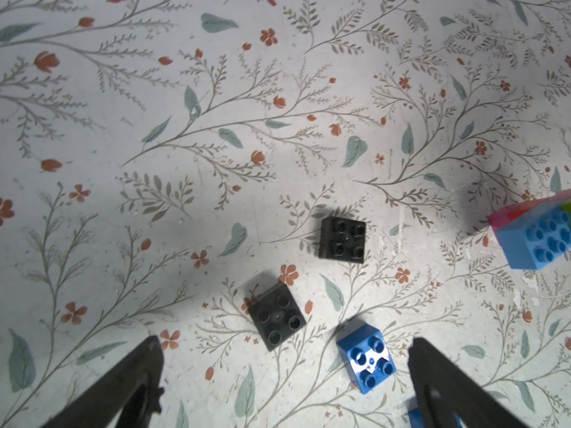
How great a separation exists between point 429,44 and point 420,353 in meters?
0.304

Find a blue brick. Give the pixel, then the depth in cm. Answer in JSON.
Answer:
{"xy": [366, 357], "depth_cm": 17.1}

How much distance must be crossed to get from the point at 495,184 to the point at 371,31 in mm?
200

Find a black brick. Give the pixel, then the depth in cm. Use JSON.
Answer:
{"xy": [275, 321], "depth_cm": 16.6}

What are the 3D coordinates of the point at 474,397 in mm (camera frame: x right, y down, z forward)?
(52, 47, 64)

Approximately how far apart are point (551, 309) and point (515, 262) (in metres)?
0.120

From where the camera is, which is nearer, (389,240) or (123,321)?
(123,321)

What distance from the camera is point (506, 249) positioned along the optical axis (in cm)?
18.8

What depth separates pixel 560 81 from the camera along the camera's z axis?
0.294 meters

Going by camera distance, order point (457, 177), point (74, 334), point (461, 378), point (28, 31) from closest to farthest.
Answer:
point (461, 378) → point (74, 334) → point (28, 31) → point (457, 177)

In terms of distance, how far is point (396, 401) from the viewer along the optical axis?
0.193m

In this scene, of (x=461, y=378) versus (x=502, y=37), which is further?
(x=502, y=37)

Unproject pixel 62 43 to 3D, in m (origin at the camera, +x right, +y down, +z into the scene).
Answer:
(-0.167, -0.121, 0.186)

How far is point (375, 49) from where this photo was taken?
0.244 metres

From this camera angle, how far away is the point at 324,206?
0.207m

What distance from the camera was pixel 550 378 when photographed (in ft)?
0.736

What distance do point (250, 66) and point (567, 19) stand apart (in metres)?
0.449

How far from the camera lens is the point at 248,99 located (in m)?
0.208

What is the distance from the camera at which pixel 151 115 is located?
19.0 centimetres
